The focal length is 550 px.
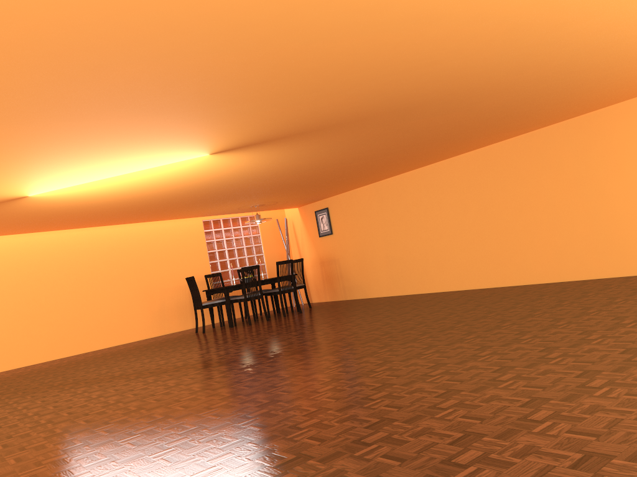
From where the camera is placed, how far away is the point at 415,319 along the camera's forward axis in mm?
5113

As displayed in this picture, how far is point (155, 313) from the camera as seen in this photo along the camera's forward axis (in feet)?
27.8

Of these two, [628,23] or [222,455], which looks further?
[628,23]

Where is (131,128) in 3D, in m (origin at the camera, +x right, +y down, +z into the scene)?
(-1.18, -0.70, 3.50)

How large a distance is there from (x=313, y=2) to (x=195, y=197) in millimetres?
4712

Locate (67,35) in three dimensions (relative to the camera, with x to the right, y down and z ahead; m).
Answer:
(-0.98, -0.79, 2.15)

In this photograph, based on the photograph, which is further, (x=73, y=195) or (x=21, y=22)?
(x=73, y=195)

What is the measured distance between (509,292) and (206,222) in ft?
16.9

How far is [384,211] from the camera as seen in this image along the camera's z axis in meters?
8.15

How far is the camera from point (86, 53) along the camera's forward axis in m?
2.33

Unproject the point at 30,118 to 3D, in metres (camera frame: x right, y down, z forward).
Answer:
(-1.57, -0.65, 3.00)

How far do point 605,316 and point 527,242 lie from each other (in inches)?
113

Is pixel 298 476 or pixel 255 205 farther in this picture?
pixel 255 205

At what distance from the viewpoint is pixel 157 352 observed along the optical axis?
6.20 meters

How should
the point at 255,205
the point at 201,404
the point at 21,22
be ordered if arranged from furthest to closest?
the point at 255,205 → the point at 201,404 → the point at 21,22

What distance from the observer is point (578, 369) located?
8.04 feet

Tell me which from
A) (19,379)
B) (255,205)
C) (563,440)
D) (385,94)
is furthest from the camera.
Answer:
(255,205)

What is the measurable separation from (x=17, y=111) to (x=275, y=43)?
4.63ft

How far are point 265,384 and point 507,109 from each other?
10.5 feet

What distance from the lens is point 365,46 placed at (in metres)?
2.81

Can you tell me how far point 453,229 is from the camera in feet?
23.6

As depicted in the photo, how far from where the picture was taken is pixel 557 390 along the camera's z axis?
221 centimetres

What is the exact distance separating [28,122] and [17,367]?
5355 mm
